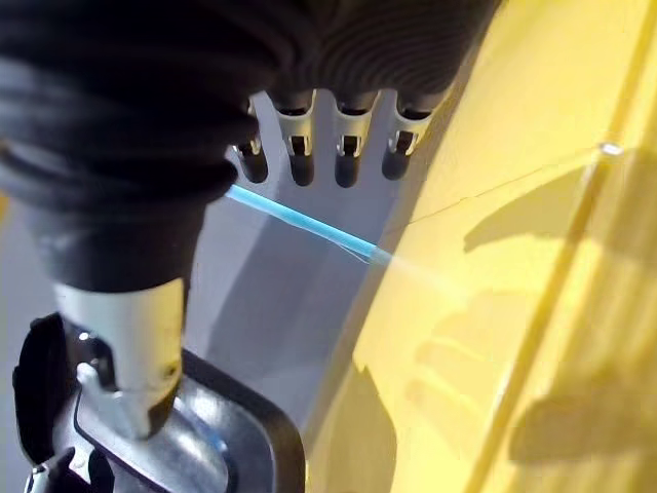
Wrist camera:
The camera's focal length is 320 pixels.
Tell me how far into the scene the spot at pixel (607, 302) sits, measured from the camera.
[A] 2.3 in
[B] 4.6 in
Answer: [B]
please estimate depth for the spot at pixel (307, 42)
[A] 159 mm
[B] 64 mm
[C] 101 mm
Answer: [B]
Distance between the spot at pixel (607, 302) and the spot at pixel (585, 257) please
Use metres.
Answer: 0.018 m.
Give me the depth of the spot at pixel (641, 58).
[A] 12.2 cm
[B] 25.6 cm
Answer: [A]
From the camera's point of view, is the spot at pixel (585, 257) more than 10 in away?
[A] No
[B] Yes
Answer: [A]
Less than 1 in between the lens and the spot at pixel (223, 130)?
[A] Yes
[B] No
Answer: [B]
